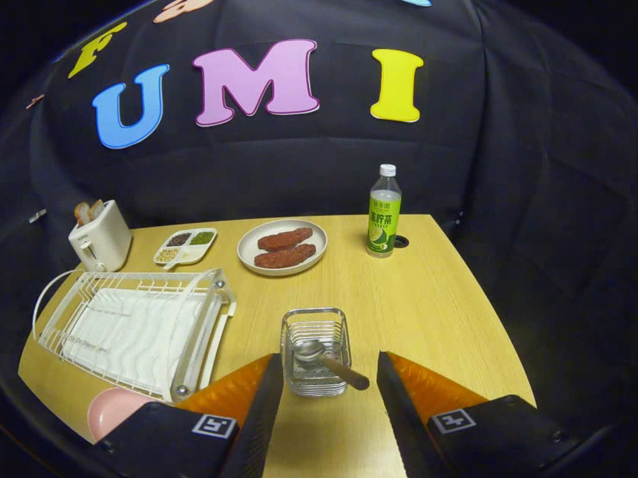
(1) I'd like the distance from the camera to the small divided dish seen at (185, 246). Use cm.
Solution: 56.7
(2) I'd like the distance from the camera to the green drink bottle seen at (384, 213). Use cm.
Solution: 44.7
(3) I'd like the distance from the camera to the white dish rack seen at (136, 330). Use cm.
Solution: 33.1
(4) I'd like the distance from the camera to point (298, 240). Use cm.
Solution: 55.7
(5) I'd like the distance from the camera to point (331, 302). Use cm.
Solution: 40.3
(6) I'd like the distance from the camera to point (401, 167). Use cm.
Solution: 69.9
